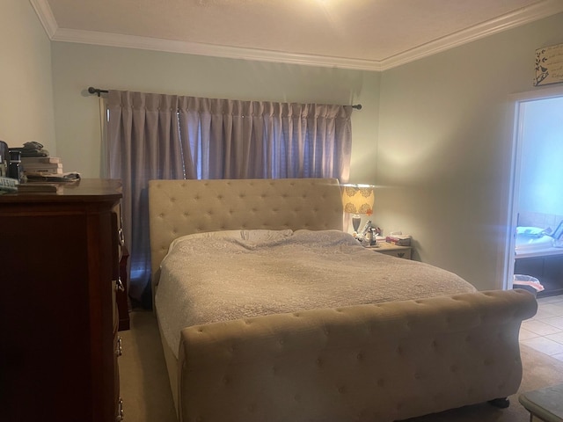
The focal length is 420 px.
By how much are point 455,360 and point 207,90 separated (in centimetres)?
309

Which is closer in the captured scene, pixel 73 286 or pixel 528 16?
pixel 73 286

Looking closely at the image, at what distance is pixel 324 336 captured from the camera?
186cm

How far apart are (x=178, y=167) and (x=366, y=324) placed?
8.33 feet

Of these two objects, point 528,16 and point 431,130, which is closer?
point 528,16

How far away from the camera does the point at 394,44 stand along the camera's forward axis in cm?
384

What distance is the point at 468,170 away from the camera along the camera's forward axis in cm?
359

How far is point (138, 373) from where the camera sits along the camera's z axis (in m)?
2.75

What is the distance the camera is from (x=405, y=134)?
14.1 ft

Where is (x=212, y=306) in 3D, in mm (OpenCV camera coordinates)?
(-335, 464, 2059)

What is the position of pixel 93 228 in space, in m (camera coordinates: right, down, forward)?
(-0.53, 0.05, 1.21)

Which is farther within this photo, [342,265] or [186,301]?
[342,265]

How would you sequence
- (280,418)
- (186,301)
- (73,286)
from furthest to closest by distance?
(186,301), (280,418), (73,286)

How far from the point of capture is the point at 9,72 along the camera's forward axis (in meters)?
2.21

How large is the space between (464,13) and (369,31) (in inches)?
28.2

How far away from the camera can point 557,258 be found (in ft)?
14.7

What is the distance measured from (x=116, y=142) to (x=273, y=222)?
61.7 inches

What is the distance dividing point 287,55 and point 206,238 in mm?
2000

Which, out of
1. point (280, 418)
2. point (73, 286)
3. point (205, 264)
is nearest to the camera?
point (73, 286)

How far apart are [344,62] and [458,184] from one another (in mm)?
1743

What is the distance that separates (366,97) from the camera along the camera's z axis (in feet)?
15.2

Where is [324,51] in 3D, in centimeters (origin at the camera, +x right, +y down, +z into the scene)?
(41, -154, 408)

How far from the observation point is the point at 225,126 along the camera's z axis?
4.02 meters
